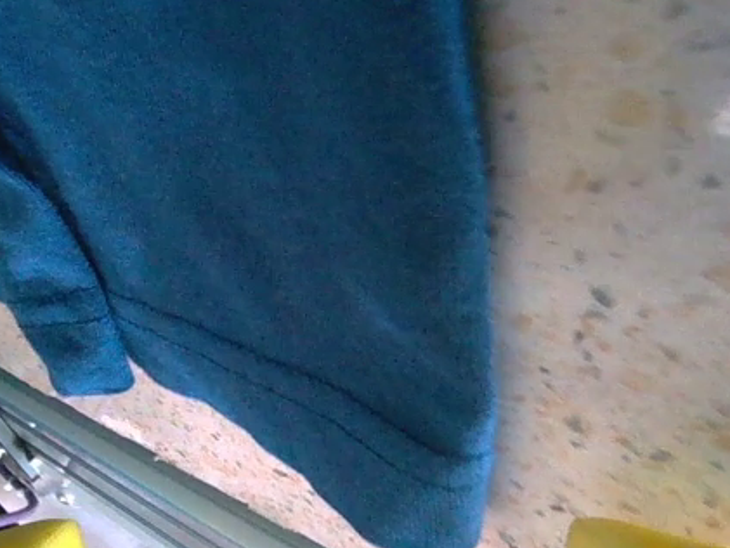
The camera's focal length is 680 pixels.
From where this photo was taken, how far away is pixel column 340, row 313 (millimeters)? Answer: ~104 mm
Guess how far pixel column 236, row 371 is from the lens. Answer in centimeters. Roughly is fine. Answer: ~13 cm
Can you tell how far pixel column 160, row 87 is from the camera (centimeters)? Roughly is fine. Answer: ~10 cm
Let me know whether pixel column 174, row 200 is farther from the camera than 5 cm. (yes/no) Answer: yes
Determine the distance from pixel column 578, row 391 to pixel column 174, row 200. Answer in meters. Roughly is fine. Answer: ~0.07 m
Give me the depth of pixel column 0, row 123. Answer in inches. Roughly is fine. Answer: ~5 in
